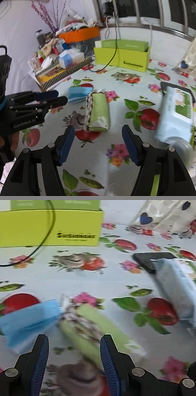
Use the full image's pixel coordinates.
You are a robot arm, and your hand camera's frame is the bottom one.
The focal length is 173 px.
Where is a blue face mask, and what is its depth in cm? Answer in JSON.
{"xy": [29, 322], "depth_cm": 20.6}
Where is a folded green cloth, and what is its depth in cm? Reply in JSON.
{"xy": [96, 332], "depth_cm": 19.3}
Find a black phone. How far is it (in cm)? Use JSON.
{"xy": [152, 260], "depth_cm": 35.5}
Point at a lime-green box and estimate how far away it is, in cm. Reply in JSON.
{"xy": [45, 225], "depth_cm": 37.3}
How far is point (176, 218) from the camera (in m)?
0.505
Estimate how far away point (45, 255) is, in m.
0.378
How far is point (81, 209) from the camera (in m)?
0.357
